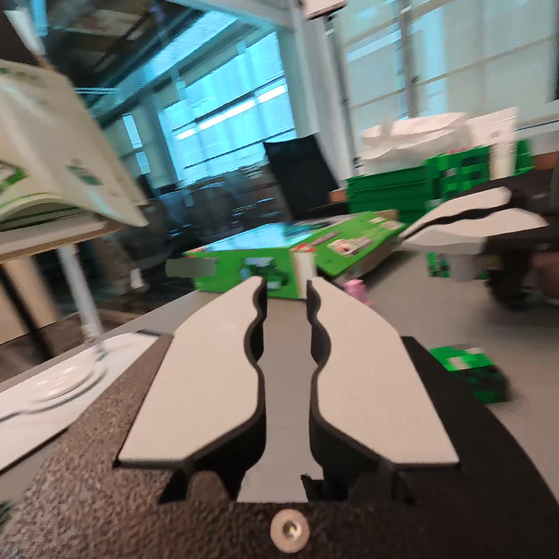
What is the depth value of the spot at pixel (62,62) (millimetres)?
4516 mm

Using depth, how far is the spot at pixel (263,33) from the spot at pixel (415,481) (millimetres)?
5381 mm

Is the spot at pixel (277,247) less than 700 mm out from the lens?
Yes

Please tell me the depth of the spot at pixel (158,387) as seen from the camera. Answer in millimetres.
77 mm

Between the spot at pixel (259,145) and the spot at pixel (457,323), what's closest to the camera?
The spot at pixel (457,323)

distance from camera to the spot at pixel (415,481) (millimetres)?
57 mm

